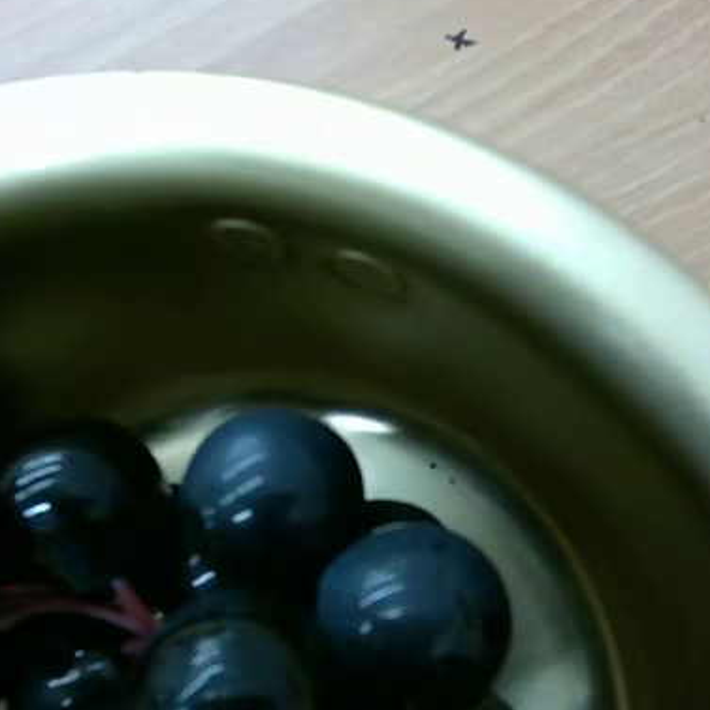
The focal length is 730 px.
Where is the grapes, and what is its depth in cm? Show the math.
Position in the image: (258, 498)
Opposite edges: (215, 571), (321, 422)
Span in the image = sqrt((321 - 215)^2 + (571 - 422)^2) = 183 px
Real span ≈ 2.2 cm
Depth = focal length * real span / span in the image = 730 * 2.2 / 183 = 8.8 cm
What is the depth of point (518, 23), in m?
0.145
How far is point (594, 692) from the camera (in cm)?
12.8
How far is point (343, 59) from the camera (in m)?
0.147
